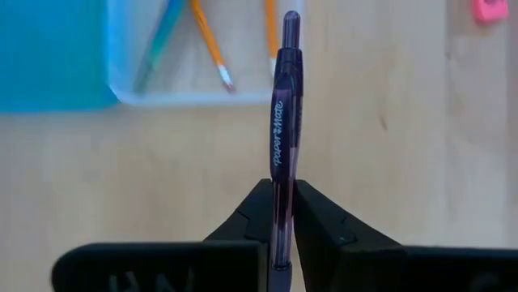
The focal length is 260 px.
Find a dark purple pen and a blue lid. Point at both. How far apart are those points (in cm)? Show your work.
Dark purple pen: pixel (288, 88), depth ≈ 8.8 cm
Blue lid: pixel (53, 64), depth ≈ 21.2 cm
Gap in the image plane ≈ 18.6 cm
Depth gap = 21.2 - 8.8 = 12.4 cm
Straight-line distance = √(gap in the image plane² + depth gap²) = √(18.6² + 12.4²) = 22.4 cm
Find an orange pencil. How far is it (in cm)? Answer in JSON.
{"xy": [198, 13], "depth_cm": 20.7}
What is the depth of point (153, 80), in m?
0.210
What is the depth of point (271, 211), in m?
0.075
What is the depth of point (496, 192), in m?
0.204
